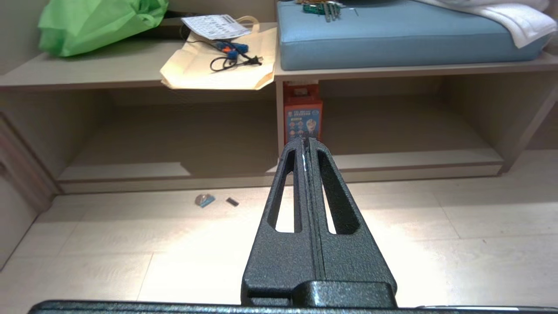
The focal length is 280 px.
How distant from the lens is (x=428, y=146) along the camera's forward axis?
105.6 centimetres

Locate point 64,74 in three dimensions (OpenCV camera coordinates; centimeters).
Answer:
(-60.7, -23.5, 78.4)

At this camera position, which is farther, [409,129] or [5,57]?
[409,129]

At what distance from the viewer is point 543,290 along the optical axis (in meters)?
0.723

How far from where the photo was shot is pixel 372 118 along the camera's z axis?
119.2cm

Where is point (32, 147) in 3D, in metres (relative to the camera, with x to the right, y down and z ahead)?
(-0.774, -0.035, 0.870)

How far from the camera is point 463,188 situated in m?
0.990

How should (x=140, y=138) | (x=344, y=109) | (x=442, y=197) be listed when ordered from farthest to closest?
1. (x=344, y=109)
2. (x=140, y=138)
3. (x=442, y=197)

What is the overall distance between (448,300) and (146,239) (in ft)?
2.803

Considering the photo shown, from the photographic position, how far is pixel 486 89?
3.453 feet

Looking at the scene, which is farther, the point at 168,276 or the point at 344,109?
the point at 344,109

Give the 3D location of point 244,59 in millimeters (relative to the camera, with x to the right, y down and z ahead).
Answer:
(-104, -285, 812)

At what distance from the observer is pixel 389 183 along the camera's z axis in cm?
101.6

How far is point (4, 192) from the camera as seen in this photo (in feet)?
2.684

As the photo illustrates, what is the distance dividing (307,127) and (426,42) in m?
0.428

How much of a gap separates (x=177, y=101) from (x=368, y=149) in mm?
875

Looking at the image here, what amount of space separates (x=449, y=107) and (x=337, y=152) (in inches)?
23.93

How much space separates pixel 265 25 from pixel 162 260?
880 millimetres

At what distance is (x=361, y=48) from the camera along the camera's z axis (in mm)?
736

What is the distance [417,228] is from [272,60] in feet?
2.189

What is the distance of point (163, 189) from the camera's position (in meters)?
0.999

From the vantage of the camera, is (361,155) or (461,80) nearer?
(361,155)

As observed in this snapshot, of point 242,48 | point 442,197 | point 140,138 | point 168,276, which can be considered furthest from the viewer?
point 140,138
